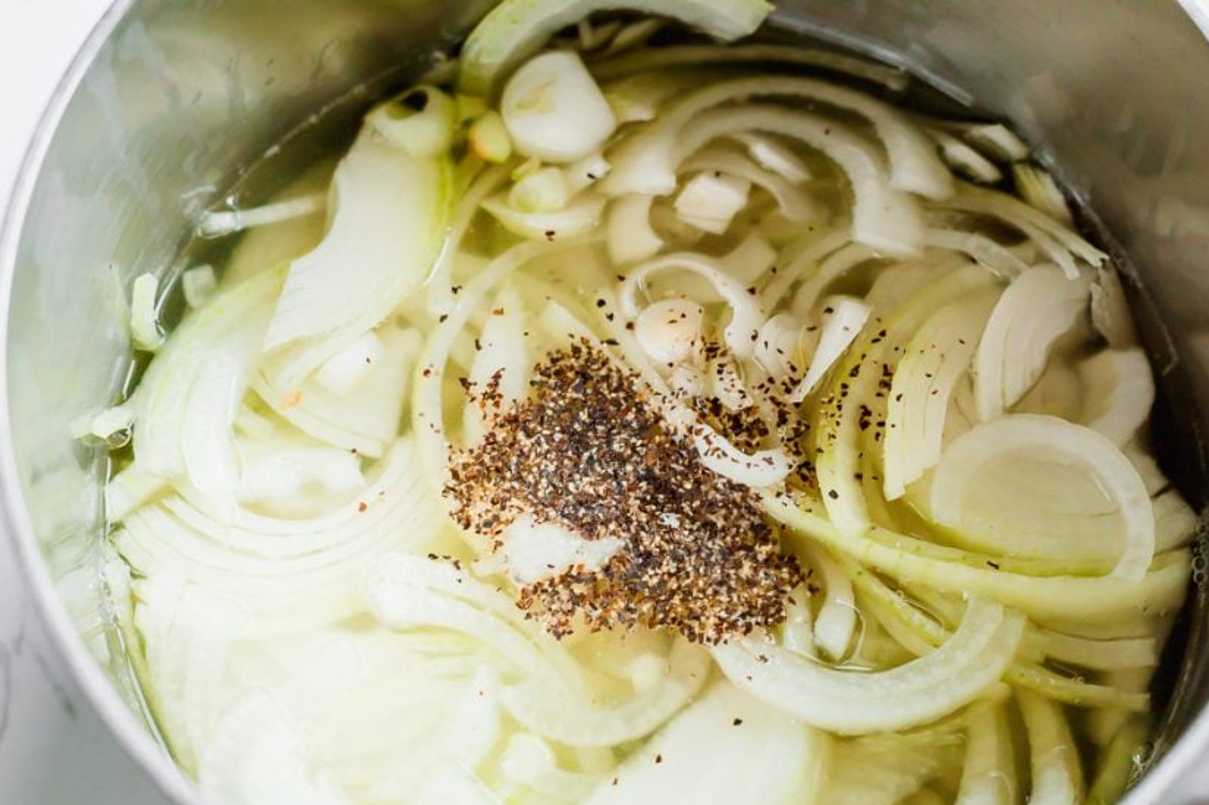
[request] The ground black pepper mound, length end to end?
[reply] approx. 0.059 metres
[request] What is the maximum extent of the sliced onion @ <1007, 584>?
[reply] approx. 0.064 metres
